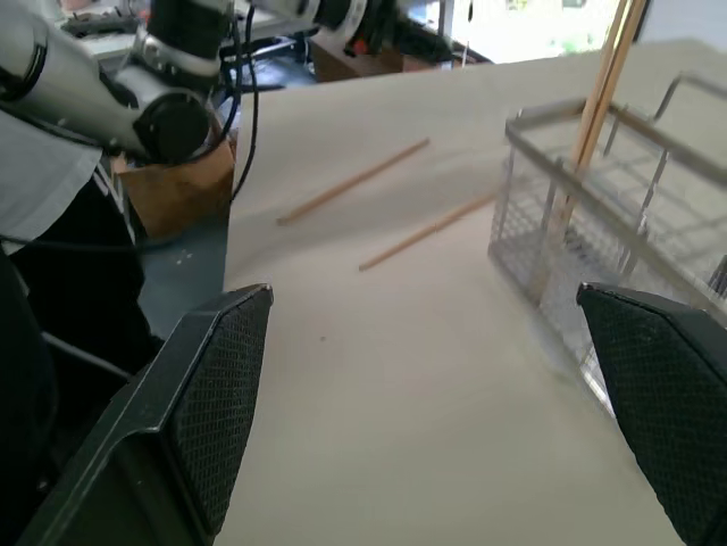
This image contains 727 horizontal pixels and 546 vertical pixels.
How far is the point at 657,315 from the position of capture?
7.6 centimetres

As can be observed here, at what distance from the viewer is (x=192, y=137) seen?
38.6 cm

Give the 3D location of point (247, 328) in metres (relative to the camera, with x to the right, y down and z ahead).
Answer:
(-0.021, 0.011, 0.086)

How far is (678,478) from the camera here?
0.07 meters

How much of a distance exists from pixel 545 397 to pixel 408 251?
0.18 m

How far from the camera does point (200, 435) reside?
6.5cm

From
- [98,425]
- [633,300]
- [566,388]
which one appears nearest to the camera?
[98,425]

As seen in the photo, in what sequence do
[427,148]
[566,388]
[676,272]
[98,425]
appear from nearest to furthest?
[98,425] → [676,272] → [566,388] → [427,148]

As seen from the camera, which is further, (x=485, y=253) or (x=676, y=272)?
(x=485, y=253)

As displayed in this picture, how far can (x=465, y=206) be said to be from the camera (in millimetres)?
465

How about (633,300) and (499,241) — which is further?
(499,241)

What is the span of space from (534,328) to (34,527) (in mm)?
351

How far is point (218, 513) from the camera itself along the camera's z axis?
69 millimetres

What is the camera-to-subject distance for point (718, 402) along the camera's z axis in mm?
62

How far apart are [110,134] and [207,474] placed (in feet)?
1.25

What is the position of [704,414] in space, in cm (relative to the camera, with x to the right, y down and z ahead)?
(5.1, 2.1, 6.5)

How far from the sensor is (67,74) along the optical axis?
1.075ft

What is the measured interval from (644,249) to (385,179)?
0.33 meters

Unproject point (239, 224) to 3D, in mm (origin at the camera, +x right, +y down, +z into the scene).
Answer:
(-124, -50, 471)

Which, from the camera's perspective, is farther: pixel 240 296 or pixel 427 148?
pixel 427 148

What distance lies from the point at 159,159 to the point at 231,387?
0.37 metres

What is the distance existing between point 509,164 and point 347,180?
0.22m

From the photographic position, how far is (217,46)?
368 mm
